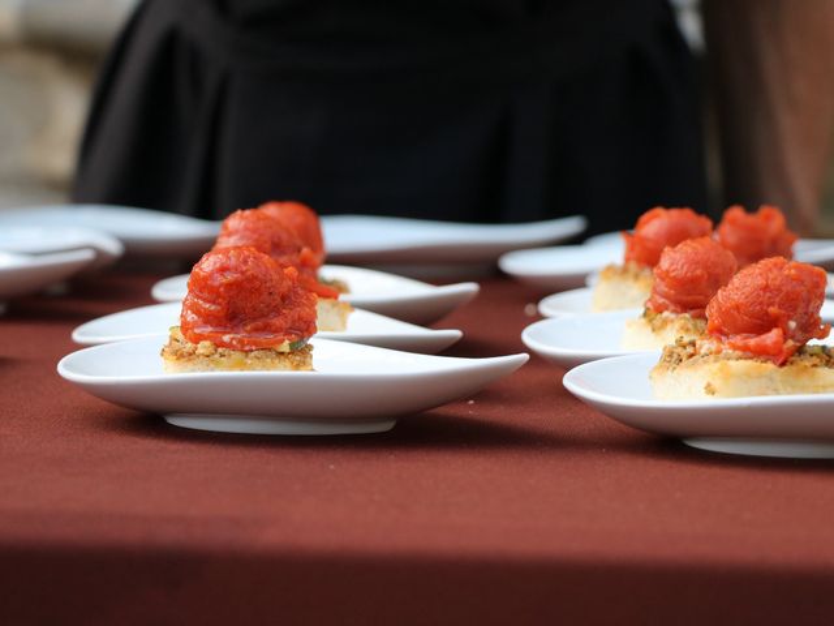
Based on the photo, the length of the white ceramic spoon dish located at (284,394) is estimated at 16.5 centimeters.
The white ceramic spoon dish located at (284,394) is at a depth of 76.4 centimeters.
